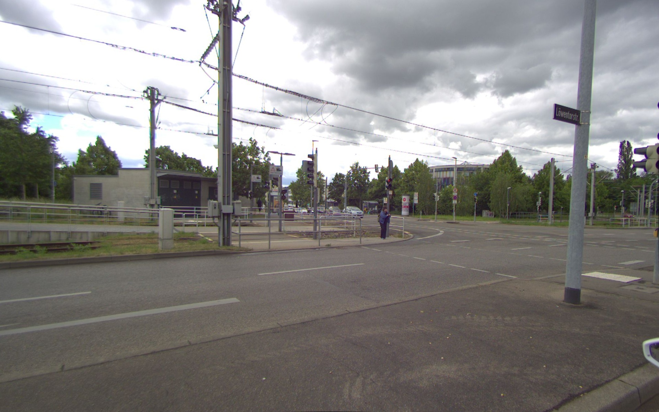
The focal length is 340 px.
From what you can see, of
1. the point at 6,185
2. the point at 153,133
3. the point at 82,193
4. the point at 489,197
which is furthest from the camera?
the point at 489,197

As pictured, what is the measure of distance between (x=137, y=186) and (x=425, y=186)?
50059 mm

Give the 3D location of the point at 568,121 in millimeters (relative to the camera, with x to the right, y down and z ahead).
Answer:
(3381, -1197, 4833)

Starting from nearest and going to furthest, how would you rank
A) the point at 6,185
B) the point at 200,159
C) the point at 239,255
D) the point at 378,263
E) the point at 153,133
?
the point at 378,263
the point at 239,255
the point at 153,133
the point at 6,185
the point at 200,159

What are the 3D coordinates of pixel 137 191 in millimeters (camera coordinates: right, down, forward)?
(-15600, -1318, 27060)

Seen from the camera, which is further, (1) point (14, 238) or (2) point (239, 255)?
(1) point (14, 238)

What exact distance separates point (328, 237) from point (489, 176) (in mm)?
58976

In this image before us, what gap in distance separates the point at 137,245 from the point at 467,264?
9.51m

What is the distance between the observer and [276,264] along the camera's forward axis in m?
8.27

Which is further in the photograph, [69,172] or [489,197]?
[489,197]

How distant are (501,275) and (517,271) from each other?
2.97 ft

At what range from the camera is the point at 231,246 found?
10.5 m

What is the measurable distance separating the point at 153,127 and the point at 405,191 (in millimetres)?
50062

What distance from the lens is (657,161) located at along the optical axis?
6.81 metres

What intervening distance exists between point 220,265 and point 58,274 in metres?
3.09

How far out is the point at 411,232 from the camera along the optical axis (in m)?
18.7

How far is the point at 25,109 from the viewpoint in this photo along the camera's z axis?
25.5 m

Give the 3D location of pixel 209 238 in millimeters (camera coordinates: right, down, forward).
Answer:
(-5031, 1178, 13932)

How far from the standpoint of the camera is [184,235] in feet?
47.8

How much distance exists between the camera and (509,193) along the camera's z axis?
182 ft

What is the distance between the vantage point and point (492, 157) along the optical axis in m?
67.8

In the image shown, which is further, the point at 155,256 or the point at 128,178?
the point at 128,178

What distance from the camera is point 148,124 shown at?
2192cm
